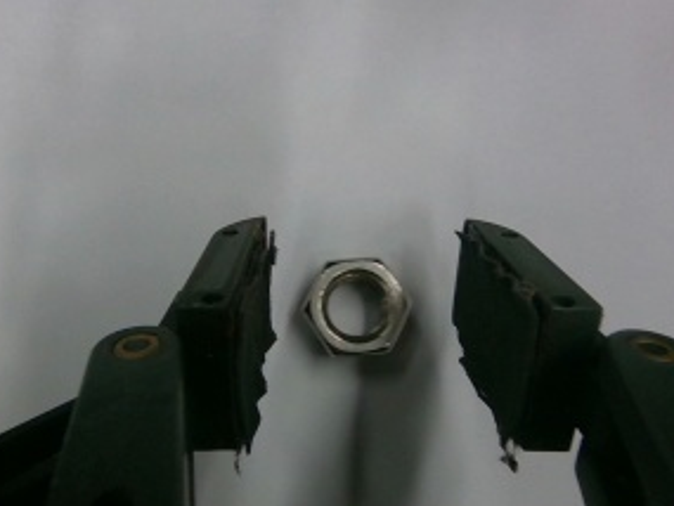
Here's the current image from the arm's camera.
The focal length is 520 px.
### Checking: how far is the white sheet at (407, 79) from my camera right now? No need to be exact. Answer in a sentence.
The camera is separated from the white sheet at (407, 79) by 13 cm.

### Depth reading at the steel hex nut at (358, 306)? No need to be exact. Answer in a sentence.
The steel hex nut at (358, 306) is at a depth of 12 cm.

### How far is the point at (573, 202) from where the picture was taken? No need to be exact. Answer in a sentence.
The distance between the lens and the point at (573, 202) is 13 cm.

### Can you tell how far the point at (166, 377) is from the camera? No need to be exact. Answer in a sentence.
The distance between the lens and the point at (166, 377) is 6 cm.

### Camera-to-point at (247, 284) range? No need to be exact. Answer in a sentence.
The point at (247, 284) appears at a camera distance of 8 cm.

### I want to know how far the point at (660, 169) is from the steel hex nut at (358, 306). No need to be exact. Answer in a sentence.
The estimated distance from the steel hex nut at (358, 306) to the point at (660, 169) is 8 cm.

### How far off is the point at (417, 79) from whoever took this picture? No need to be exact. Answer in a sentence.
Measured from the camera, the point at (417, 79) is 13 cm away.

